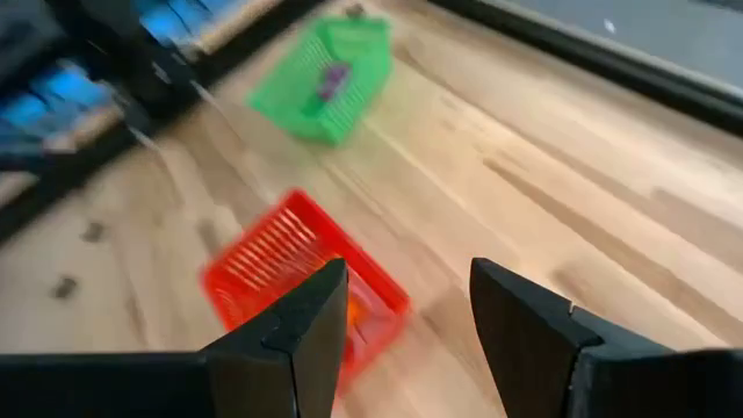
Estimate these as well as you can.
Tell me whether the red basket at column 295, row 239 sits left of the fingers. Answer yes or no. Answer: yes
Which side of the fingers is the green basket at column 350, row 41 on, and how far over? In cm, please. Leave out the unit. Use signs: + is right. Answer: -4.7
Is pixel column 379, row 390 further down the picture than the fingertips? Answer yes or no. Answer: yes
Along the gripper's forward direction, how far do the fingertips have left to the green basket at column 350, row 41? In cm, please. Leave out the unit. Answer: 41.1
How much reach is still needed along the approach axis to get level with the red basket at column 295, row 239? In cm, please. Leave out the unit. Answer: 22.0
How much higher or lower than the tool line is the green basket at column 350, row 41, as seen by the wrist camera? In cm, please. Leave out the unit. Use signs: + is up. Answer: 8.7
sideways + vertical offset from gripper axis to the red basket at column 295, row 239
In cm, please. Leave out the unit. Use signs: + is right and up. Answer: -8.8, -9.4
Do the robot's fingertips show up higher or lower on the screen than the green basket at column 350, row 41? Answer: lower
